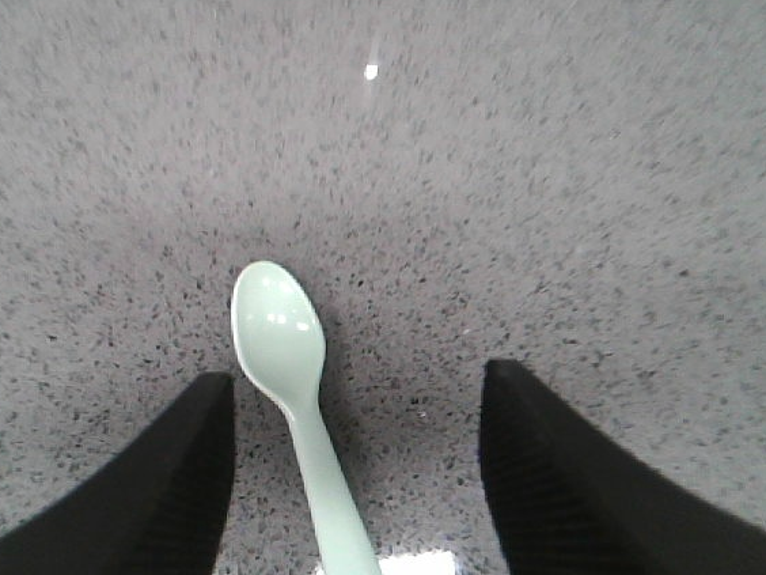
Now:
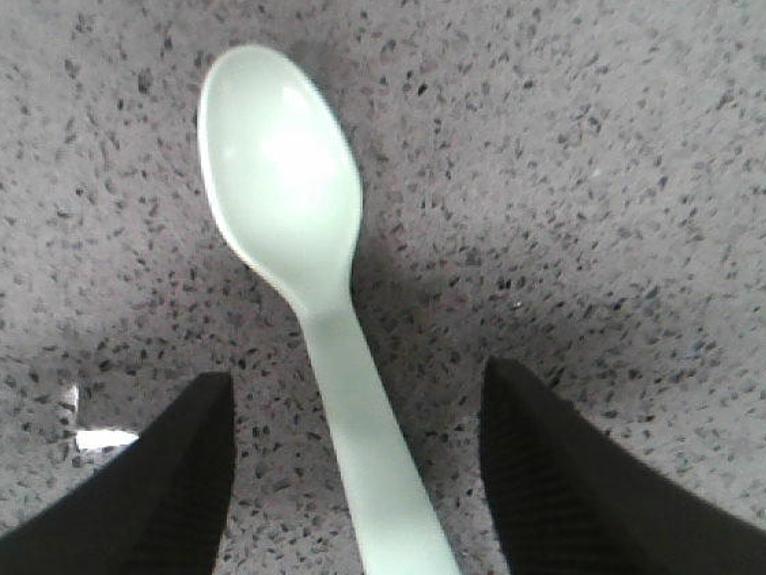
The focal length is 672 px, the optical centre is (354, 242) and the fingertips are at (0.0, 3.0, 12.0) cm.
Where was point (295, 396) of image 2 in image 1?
[284, 475]
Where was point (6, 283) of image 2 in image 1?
[110, 403]
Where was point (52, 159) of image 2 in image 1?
[144, 328]
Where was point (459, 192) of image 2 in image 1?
[384, 343]
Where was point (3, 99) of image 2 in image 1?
[118, 294]
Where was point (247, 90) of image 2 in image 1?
[260, 285]
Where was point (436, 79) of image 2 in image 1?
[368, 277]
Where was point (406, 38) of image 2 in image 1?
[350, 255]
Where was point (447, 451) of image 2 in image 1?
[382, 514]
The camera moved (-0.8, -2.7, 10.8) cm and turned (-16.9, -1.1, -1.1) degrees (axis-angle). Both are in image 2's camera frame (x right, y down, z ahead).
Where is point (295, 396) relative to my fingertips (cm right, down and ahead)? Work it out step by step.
Match in image 1: (284, 475)
Lens distortion: small
With the camera's turn undone = (284, 475) rotated by (16.9, 1.1, 1.1) degrees = (298, 267)
Shift in y = 267 − 396 = -129 px
Pixels from centre = 267 − 242 = 25 px
Depth = (focal length × move down − pixels from centre × move ahead) ÷ shift = (672 × (-2.7) − 25 × 10.8) ÷ (-129) = (-1814.4 − 270) ÷ (-129) = -2084.4 ÷ (-129) = 16.2 cm
Right of the camera = (x − centre x) × depth ÷ focal length = (295 − 354) × 16.2 ÷ 672 = -1.4 cm
Down from the camera = (y − centre y) × depth ÷ focal length = (396 − 242) × 16.2 ÷ 672 = 3.7 cm
Offset = (right, down, depth) − fingertips = (-1.4, 3.7, 16.2) − (0.0, 3.0, 12.0) = (-1.4, 0.7, 4.2) cm
Would closing now pinch that exact spot? no
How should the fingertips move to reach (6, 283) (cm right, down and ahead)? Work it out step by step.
Match in image 1: (110, 403)
Lens distortion: small
With the camera's turn undone = (110, 403) rotated by (16.9, 1.1, 1.1) degrees = (129, 197)
Shift in x = 129 − 6 = 123 px
Pixels from centre = 129 − 354 = -225 px
Depth = (focal length × move right − pixels from centre × move ahead) ÷ shift = (672 × (-0.8) − (-225) × 10.8) ÷ 123 = (-537.6 − (-2430)) ÷ 123 = 1892.4 ÷ 123 = 15.4 cm
Right of the camera = (x − centre x) × depth ÷ focal length = (6 − 354) × 15.4 ÷ 672 = -8.0 cm
Down from the camera = (y − centre y) × depth ÷ focal length = (283 − 242) × 15.4 ÷ 672 = 0.9 cm
Offset = (right, down, depth) − fingertips = (-8.0, 0.9, 15.4) − (0.0, 3.0, 12.0) = (-8.0, -2.1, 3.4) cm
Would closing now pinch that exact spot? no
